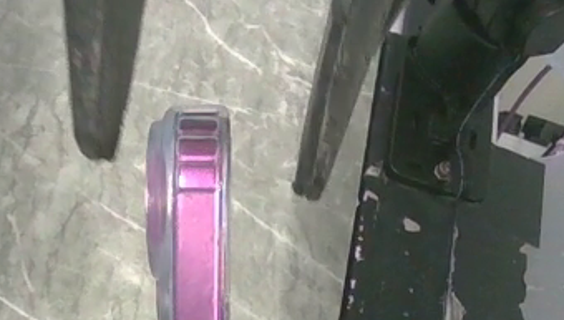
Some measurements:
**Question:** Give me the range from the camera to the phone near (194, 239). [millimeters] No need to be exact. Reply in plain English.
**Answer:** Seen from the camera, the phone near (194, 239) lies at a depth of 106mm.

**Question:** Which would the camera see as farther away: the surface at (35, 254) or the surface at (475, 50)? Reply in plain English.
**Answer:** Between the surface at (35, 254) and the surface at (475, 50), the one lying at greater depth is the surface at (475, 50).

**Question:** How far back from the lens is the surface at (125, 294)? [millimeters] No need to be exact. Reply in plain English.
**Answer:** The picture puts the surface at (125, 294) at a depth of 378mm.

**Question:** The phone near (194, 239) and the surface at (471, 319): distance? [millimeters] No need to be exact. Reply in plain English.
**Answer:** Taking depth into account, the phone near (194, 239) and the surface at (471, 319) are 357mm apart.

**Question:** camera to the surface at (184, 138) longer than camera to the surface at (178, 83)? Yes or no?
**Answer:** no

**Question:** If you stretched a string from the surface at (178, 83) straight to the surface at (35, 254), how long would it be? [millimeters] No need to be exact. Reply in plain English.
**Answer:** The direct distance between the surface at (178, 83) and the surface at (35, 254) works out to 143mm.

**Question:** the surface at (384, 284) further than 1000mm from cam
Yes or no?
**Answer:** no

